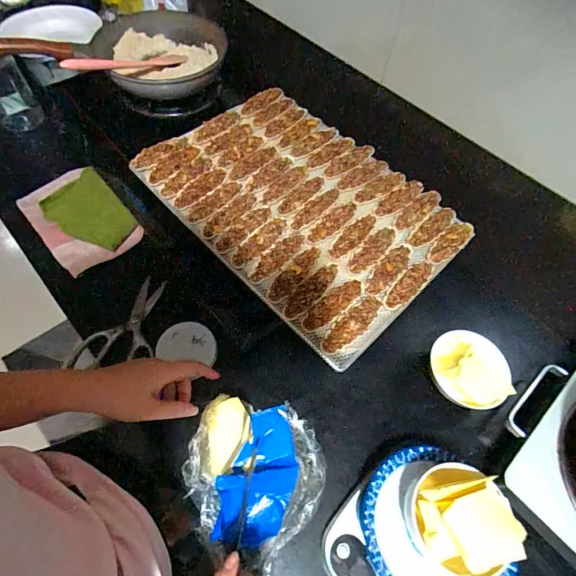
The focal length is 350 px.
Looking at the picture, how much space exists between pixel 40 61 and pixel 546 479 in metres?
1.156

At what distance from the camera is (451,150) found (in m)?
0.554

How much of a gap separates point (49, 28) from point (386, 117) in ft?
2.945

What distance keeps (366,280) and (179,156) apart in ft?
1.144

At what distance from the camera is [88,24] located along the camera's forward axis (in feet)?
2.839

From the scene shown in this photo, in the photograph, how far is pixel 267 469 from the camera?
0.458 metres

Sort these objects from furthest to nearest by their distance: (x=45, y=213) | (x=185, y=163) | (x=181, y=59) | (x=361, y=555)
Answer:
(x=181, y=59), (x=45, y=213), (x=185, y=163), (x=361, y=555)

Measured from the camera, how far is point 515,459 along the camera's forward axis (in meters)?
0.456

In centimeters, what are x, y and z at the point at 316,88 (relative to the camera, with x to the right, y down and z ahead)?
(5.3, -37.4, 66.4)

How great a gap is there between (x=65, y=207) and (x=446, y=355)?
28.21 inches

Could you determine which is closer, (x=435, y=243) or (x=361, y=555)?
(x=361, y=555)

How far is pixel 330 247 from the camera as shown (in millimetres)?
503

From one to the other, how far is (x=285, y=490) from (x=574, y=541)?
34.6 centimetres

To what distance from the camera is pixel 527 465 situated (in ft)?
1.495

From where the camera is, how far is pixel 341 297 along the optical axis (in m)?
0.454

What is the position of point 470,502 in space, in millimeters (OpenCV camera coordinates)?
(187, 220, 364)

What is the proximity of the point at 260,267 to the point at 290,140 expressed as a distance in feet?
0.855

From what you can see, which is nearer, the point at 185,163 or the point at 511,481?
the point at 511,481

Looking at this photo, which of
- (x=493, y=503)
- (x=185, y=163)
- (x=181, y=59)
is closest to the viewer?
(x=493, y=503)

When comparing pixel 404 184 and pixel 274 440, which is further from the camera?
pixel 404 184

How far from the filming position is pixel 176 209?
1.749 feet

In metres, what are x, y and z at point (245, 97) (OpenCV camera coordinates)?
(-0.080, -0.363, 0.674)

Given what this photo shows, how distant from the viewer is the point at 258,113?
0.636 metres
